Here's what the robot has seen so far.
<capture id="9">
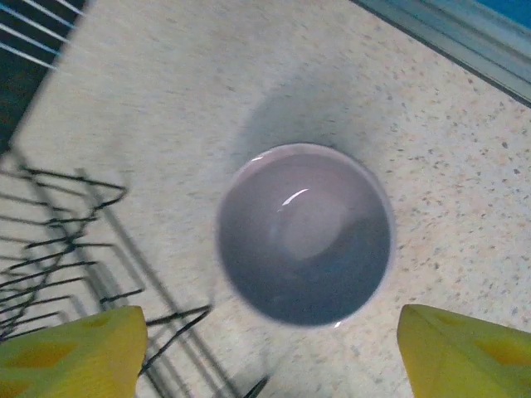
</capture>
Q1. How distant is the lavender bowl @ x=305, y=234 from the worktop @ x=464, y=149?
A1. roughly 0.129 m

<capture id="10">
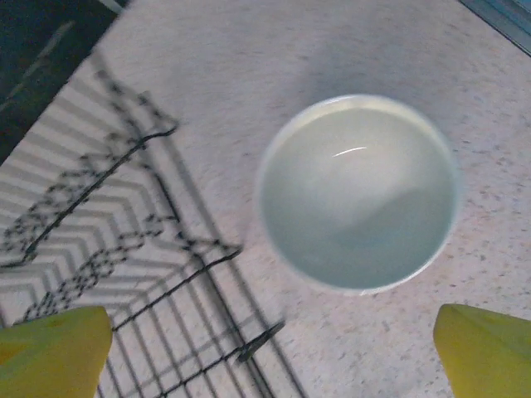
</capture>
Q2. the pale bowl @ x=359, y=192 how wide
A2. roughly 0.115 m

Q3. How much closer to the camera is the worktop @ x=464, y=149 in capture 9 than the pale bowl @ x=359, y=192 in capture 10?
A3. 0.047 m

